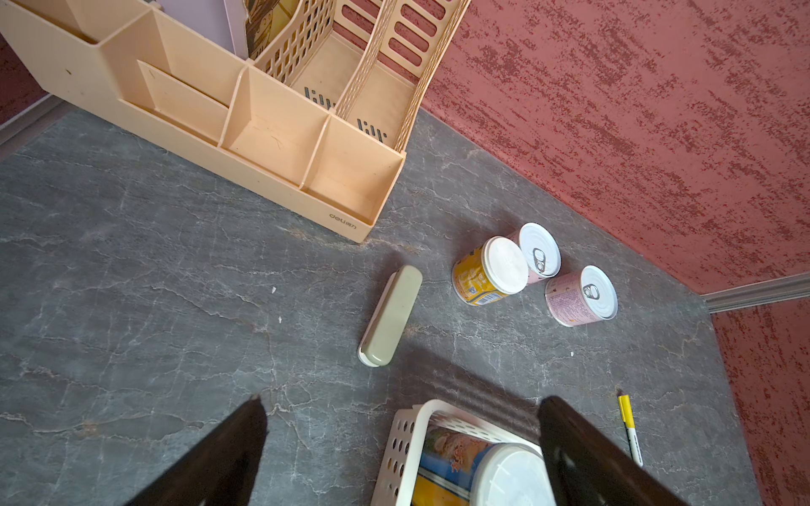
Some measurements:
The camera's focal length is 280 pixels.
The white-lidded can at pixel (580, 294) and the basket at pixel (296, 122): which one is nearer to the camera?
The basket
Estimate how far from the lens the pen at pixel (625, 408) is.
426 millimeters
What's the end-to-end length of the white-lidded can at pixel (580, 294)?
97 millimeters
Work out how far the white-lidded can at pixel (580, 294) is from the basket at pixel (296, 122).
417 millimeters
